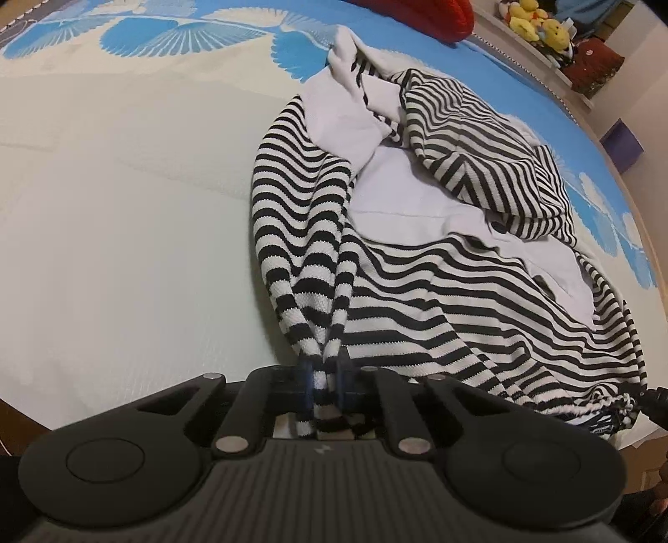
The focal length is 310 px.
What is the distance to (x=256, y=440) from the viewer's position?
0.061 meters

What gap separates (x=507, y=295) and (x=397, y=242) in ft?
0.398

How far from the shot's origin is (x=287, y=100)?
0.972 ft

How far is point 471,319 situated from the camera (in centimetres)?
23.4

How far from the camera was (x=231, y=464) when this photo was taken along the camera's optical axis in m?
0.052

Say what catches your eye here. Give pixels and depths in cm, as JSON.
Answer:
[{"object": "pale bed cover", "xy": [125, 209], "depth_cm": 18.9}]

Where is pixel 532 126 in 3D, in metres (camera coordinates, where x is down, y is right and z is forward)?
(-0.381, 0.509, 0.579)

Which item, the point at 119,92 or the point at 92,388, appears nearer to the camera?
the point at 92,388

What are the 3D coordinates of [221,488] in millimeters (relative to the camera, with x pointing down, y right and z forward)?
(38, -20, 45)

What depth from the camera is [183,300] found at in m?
0.178

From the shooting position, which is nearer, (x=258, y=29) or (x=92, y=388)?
(x=92, y=388)

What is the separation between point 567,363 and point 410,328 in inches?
8.87

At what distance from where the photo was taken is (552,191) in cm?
34.4

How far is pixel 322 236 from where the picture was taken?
0.195m

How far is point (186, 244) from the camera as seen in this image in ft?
0.635

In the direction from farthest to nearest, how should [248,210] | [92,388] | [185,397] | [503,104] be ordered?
1. [503,104]
2. [248,210]
3. [92,388]
4. [185,397]

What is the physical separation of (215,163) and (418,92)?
24.9cm

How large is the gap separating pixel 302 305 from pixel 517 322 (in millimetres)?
210
